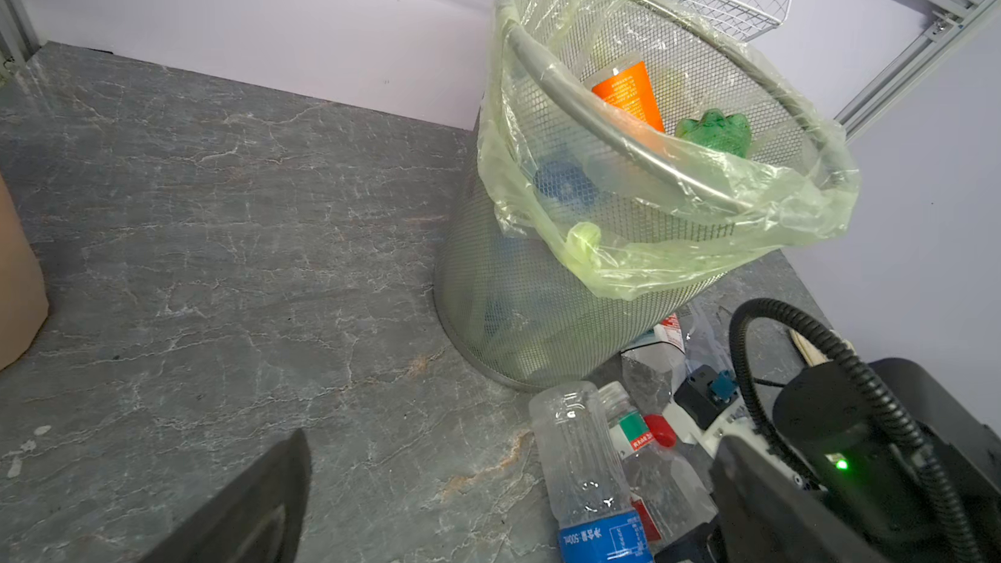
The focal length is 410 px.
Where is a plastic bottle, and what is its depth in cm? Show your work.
Location: (604, 546)
Edge pixels: (551, 506), (628, 488)
Apparent size = √((628 − 551)² + (506 − 488)²) = 79 px
Physical size ≈ 6.4 cm
Depth = focal length × physical size ÷ apparent size = 410 × 6.4 ÷ 79 = 33.2 cm
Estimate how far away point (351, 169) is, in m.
0.511
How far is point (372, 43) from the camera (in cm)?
54.0
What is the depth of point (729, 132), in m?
0.336
